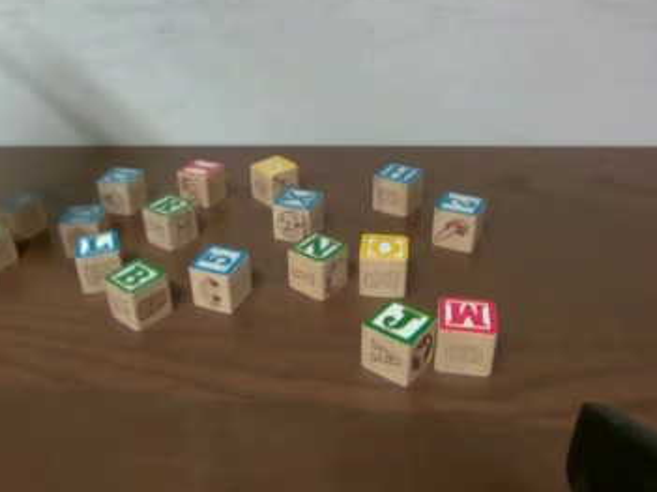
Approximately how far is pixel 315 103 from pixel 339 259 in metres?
0.26

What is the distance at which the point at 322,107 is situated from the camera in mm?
607

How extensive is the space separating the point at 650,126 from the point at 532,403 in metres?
0.38

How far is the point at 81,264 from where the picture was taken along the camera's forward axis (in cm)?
39.5

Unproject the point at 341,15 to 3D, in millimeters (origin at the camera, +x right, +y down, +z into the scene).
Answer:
(11, -210, 560)

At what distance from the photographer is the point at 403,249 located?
39.8 cm

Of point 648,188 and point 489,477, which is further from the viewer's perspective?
point 648,188

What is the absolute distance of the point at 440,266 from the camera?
43.7 cm

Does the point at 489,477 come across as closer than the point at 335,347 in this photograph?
Yes

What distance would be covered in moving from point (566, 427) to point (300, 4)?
1.372 feet

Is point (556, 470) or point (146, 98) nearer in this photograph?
point (556, 470)

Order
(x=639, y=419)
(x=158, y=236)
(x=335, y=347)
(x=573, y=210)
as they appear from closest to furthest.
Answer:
1. (x=639, y=419)
2. (x=335, y=347)
3. (x=158, y=236)
4. (x=573, y=210)

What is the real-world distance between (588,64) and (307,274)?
0.35 metres

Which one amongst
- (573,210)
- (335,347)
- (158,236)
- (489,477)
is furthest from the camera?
(573,210)

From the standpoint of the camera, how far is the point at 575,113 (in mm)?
597

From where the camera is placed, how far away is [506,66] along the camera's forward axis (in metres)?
0.58

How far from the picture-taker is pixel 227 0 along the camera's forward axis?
55.8 centimetres

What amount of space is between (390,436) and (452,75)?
15.14 inches

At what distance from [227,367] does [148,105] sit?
0.37 metres

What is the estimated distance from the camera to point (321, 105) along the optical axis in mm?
606

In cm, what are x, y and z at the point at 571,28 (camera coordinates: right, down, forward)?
(20.9, -18.9, 55.9)

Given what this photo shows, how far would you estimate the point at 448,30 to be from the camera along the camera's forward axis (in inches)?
22.18

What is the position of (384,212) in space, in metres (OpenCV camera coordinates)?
(0.044, -0.027, 0.503)
